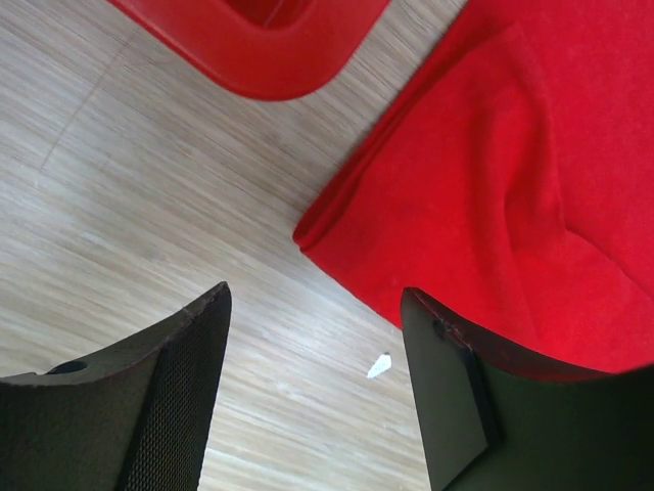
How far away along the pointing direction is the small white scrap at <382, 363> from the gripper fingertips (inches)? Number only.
0.3

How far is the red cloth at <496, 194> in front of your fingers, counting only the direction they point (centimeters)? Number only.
6.0

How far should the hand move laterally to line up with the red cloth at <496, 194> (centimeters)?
right by 8.5

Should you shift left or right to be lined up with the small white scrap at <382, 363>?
right

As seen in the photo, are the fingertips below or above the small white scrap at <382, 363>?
above

